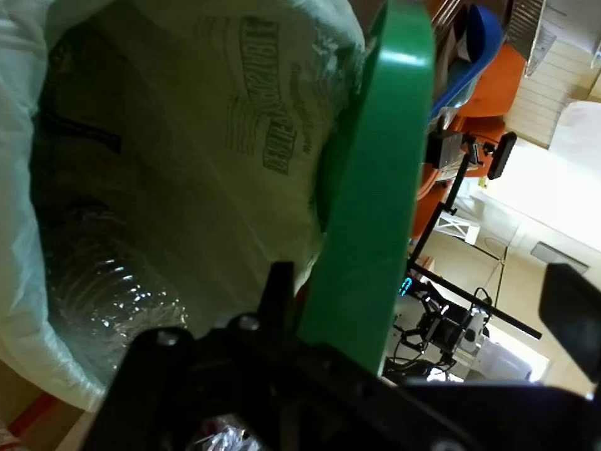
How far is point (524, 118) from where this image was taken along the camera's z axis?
255.9 centimetres

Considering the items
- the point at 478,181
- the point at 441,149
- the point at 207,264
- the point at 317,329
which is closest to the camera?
the point at 317,329

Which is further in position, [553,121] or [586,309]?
[553,121]

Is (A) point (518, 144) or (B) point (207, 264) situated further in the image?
(A) point (518, 144)

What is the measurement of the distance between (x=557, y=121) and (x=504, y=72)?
524mm

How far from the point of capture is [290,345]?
10.1cm

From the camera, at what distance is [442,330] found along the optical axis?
1.131 meters

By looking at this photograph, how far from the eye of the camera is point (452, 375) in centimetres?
114.6

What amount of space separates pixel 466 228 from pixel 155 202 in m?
4.070

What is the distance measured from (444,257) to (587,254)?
4.164ft

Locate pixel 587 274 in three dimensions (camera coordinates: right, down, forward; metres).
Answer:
(2.438, 0.418, 3.753)

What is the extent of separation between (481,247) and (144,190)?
4393 mm

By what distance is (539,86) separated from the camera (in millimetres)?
2287

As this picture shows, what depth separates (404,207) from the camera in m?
0.154

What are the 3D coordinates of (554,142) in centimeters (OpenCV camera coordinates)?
(147.1, -48.1, 256.8)

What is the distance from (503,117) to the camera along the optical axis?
266.0cm

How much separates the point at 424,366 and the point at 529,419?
3.947 feet

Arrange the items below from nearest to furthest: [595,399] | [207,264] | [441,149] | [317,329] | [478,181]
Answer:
[595,399] → [317,329] → [207,264] → [441,149] → [478,181]

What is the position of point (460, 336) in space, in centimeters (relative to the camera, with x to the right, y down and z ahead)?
(39.4, 27.3, 110.7)

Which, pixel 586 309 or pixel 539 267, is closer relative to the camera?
pixel 586 309

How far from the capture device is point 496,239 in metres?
4.189

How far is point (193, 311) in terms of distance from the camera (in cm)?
31.9

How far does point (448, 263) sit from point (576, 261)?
1.110 meters
